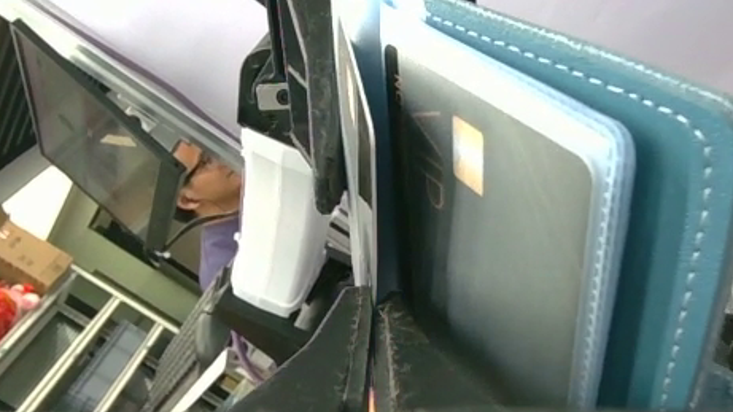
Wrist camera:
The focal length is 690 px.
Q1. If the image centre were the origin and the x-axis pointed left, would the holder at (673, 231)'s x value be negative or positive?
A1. negative

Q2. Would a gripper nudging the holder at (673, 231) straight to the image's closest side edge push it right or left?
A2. right

